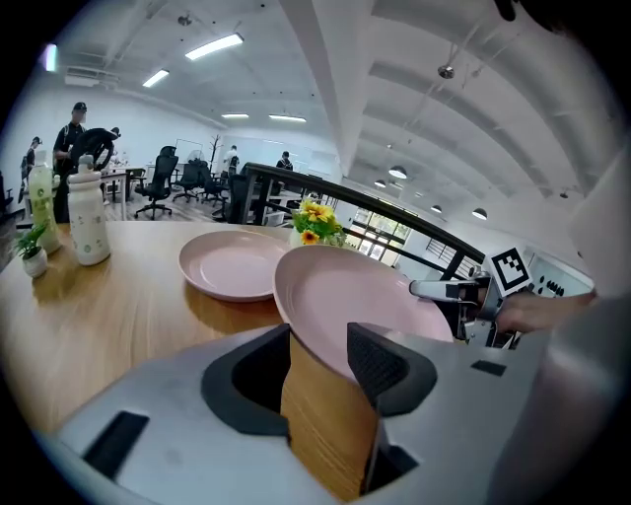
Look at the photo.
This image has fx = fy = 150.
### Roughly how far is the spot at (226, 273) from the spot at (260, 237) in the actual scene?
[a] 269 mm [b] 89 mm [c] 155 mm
[c]

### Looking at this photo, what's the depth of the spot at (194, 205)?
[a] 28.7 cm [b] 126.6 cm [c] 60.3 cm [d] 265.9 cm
[d]

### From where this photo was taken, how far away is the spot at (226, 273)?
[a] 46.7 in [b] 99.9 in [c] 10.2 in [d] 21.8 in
[c]

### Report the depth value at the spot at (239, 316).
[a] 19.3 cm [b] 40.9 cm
[a]

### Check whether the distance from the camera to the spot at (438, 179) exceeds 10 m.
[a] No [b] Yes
[a]

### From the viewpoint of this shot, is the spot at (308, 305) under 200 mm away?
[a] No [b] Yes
[b]

